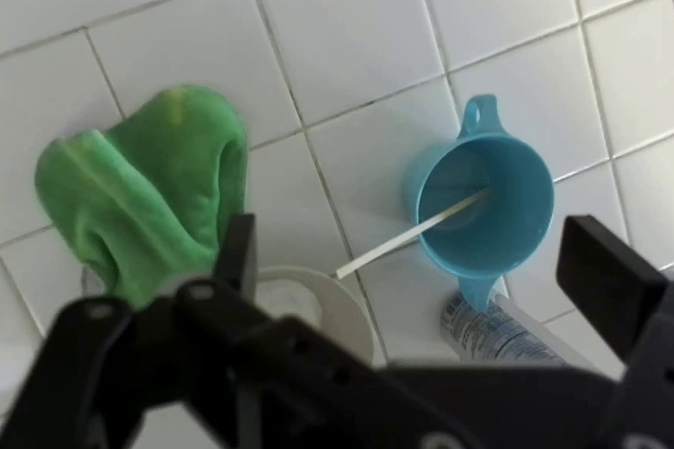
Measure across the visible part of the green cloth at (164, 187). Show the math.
Physical size ≈ 13.5 cm
Opposite edges: (67, 241), (246, 143)
Apparent size = sqrt((246 - 67)^2 + (241 - 143)^2) = 204 px
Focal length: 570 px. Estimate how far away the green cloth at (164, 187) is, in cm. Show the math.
Depth = focal length * physical size / apparent size = 570 * 13.5 / 204 = 37.7 cm
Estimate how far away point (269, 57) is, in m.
0.39
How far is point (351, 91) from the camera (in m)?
0.40
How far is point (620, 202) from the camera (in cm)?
45.9
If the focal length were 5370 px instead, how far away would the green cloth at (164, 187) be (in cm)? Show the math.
Depth = focal length * physical size / apparent size = 5370 * 13.5 / 204 = 355.4 cm
